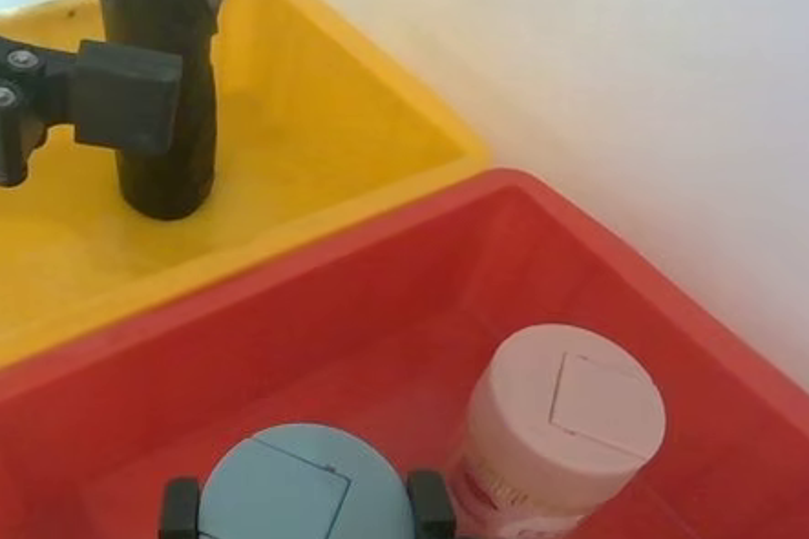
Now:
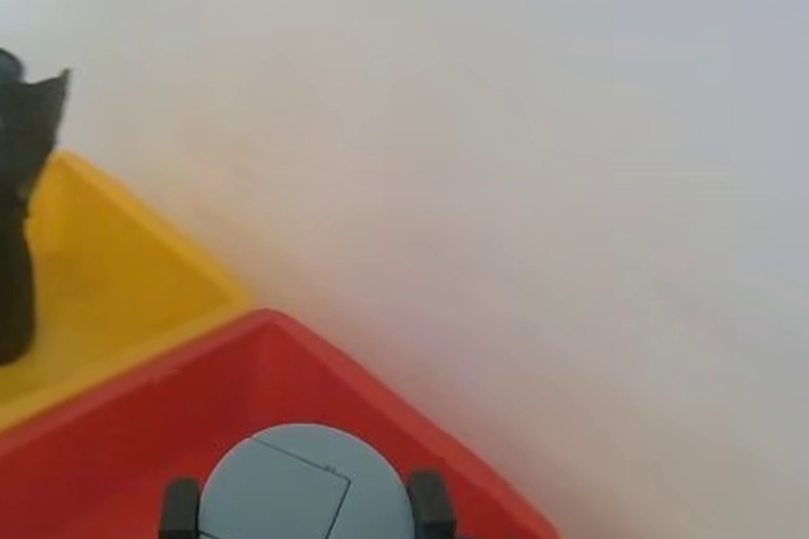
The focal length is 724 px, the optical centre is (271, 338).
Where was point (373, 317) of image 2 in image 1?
[652, 188]
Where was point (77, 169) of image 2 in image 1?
out of view
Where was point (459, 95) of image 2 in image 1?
out of view
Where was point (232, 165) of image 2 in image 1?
out of view
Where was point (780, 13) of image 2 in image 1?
out of view
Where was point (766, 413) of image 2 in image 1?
out of view
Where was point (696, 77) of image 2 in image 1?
out of view
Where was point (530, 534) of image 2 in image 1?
out of view
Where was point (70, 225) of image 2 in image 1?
[259, 58]
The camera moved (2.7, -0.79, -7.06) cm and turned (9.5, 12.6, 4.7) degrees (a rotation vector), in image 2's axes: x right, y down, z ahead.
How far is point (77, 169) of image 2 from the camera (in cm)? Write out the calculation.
In image 1: out of view, so can't triangulate
Depth by eye ≈ 43.9 cm
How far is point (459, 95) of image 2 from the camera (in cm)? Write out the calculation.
In image 1: out of view, so can't triangulate
Depth by eye ≈ 31.2 cm
